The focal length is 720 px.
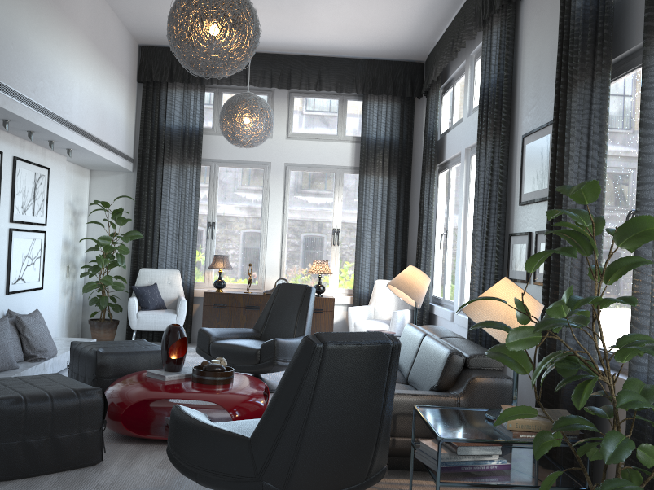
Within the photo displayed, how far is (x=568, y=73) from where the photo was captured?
381cm

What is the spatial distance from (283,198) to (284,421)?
5896 mm

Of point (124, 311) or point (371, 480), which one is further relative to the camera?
point (124, 311)

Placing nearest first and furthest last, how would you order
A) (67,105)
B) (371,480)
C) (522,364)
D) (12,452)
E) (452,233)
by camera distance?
(522,364) < (371,480) < (12,452) < (67,105) < (452,233)

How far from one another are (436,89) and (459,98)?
48cm

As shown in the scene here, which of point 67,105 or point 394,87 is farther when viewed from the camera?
point 394,87

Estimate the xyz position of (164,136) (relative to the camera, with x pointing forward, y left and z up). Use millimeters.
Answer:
(8045, 1812, 1216)

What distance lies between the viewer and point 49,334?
5.69m

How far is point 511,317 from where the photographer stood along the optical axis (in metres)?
3.02

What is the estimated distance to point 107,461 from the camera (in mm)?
3555

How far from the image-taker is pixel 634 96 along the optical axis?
337 centimetres

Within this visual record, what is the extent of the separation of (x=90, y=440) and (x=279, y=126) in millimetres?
5306

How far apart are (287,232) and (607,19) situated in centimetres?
525

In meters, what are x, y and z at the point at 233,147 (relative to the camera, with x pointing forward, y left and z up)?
(8.18, 1.06, 1.10)

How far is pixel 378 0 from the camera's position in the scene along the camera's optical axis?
6279 millimetres

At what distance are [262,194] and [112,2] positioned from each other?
2594 millimetres

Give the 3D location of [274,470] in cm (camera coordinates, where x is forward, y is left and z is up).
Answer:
(246, 18, -77)

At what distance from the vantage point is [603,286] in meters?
3.60

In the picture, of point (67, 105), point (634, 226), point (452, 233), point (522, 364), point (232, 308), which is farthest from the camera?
point (232, 308)

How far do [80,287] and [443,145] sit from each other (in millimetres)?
4244

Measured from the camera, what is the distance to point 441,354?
3806mm

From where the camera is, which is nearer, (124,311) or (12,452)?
(12,452)

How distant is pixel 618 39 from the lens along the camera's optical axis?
11.3ft
